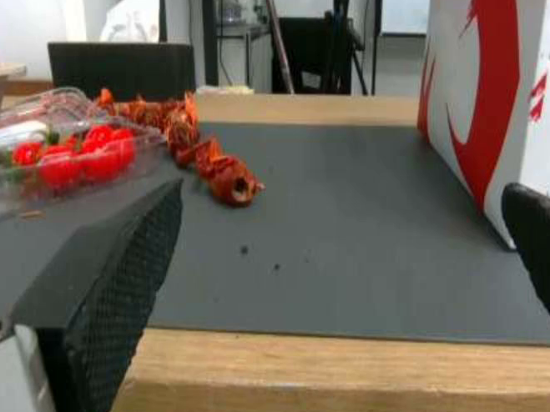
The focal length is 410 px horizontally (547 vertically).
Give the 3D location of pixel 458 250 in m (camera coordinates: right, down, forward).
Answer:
(0.124, 0.023, 0.264)

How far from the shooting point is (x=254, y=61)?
2306 millimetres

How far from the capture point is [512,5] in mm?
250

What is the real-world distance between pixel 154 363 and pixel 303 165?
0.826 feet

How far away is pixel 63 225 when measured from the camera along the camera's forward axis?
12.66 inches

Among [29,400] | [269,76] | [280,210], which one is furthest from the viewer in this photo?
[269,76]

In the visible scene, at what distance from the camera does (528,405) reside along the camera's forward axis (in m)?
0.17

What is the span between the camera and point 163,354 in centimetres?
20.4

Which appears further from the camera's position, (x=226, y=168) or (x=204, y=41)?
(x=204, y=41)

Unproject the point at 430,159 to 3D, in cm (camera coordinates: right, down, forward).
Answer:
(16.7, -3.7, 42.2)

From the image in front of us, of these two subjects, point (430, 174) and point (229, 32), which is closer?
point (430, 174)

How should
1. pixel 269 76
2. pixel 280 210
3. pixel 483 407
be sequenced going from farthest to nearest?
pixel 269 76 → pixel 280 210 → pixel 483 407

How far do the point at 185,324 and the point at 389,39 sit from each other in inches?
107.72

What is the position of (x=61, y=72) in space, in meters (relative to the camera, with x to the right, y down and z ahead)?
(-0.377, -0.178, 0.740)

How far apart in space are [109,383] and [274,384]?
0.10 meters

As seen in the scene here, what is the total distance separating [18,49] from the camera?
820mm

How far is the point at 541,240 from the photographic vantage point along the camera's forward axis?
9.9cm

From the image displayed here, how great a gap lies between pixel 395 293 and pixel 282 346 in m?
0.07

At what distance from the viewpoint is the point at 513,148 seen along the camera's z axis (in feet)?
0.83

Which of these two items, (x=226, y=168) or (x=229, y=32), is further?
(x=229, y=32)

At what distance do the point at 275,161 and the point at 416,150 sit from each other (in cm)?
16.4

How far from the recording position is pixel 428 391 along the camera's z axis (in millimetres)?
172

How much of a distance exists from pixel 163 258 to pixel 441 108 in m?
0.34
